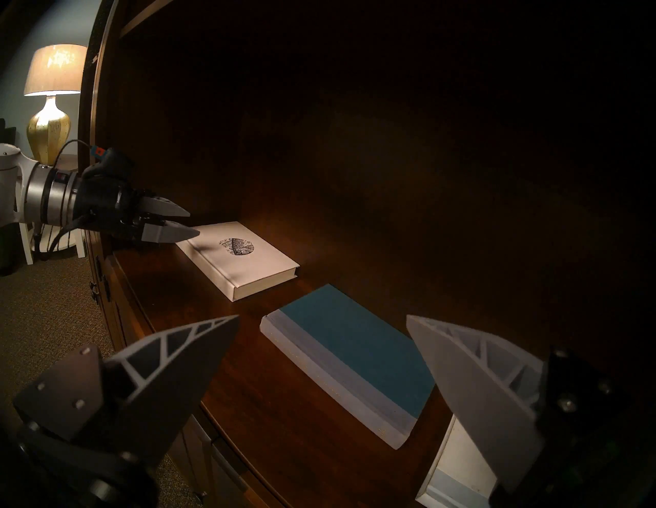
- which one closer to camera, the white book at (242,265) or the blue book at (363,362)?
- The blue book
- How long is the blue book at (363,362)? Use cm.
- Approximately 23.7 cm
